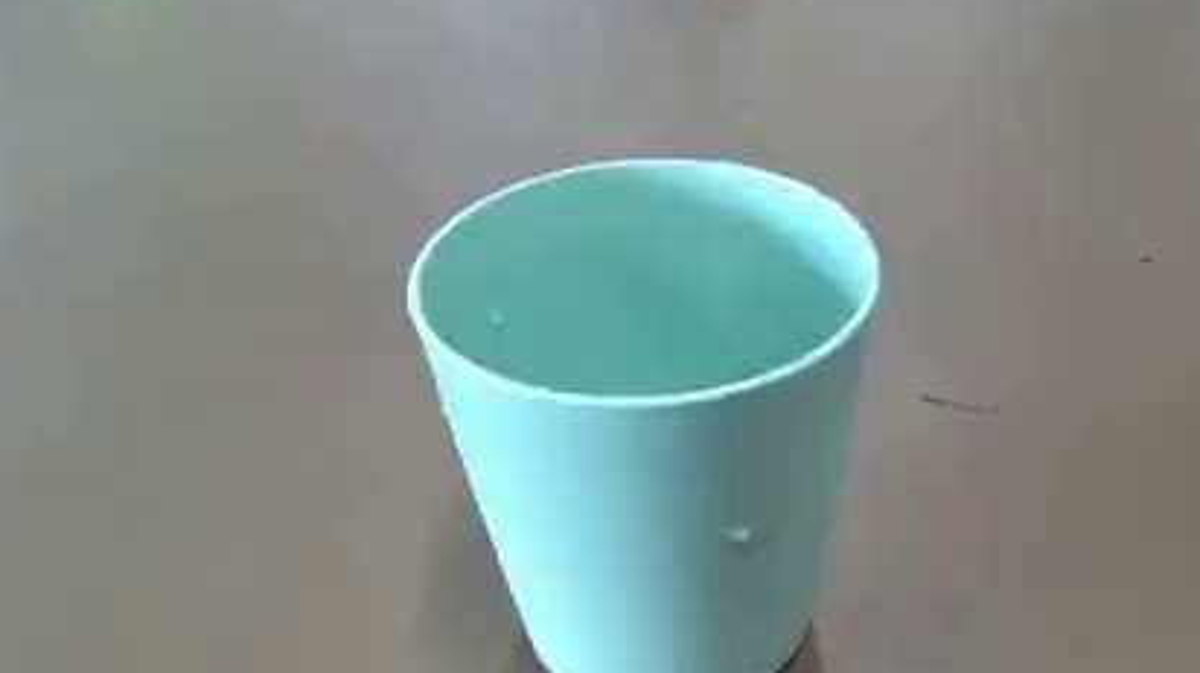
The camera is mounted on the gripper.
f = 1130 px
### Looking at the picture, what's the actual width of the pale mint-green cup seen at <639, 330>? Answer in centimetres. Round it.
around 7 centimetres

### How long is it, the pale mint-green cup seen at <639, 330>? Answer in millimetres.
around 100 millimetres

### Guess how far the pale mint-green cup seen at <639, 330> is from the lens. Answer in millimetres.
around 229 millimetres

